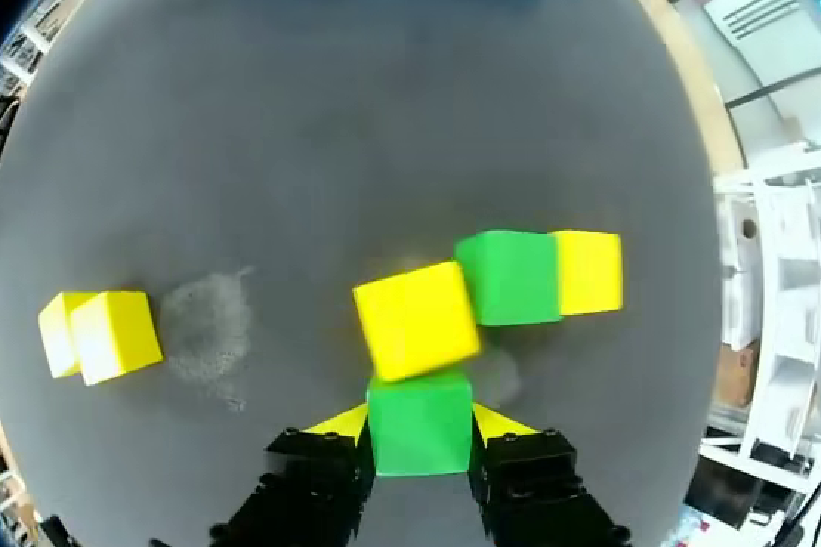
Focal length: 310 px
1. The tilted yellow cube at pixel <416, 321> — how wide is it in reality?
~3.2cm
2. the depth at the green cube at pixel <420, 460>?
~8.6cm
3. Tell me the distance from the viewpoint to the tilted yellow cube at pixel <416, 321>.
~8.8cm
